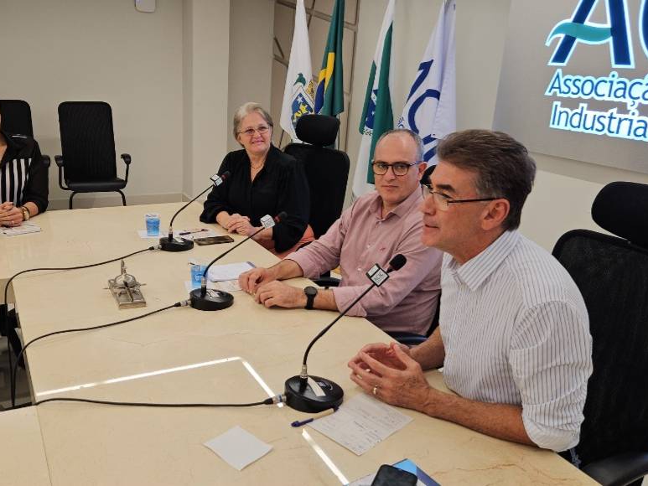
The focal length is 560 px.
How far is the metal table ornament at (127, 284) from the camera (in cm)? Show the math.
Opposite edges: (120, 260), (144, 306)
True size parallel to the image plane ~ 17.0 cm
Size in pixels = sqrt((144 - 120)**2 + (306 - 260)**2) = 52 px
Distance = focal length * true size / size in pixels = 560 * 17.0 / 52 = 183.1 cm
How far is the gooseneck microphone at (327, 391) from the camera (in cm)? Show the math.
Opposite edges: (373, 265), (305, 412)
True size parallel to the image plane ~ 37.1 cm
Size in pixels = sqrt((373 - 305)**2 + (412 - 265)**2) = 162 px
Distance = focal length * true size / size in pixels = 560 * 37.1 / 162 = 128.2 cm
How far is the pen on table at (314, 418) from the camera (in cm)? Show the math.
Opposite edges: (290, 426), (338, 408)
True size parallel to the image plane ~ 11.1 cm
Size in pixels = sqrt((338 - 290)**2 + (426 - 408)**2) = 51 px
Distance = focal length * true size / size in pixels = 560 * 11.1 / 51 = 121.9 cm
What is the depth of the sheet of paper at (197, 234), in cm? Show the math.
Opposite edges: (174, 236), (216, 231)
True size parallel to the image plane ~ 19.7 cm
Size in pixels = sqrt((216 - 174)**2 + (236 - 231)**2) = 42 px
Distance = focal length * true size / size in pixels = 560 * 19.7 / 42 = 262.7 cm
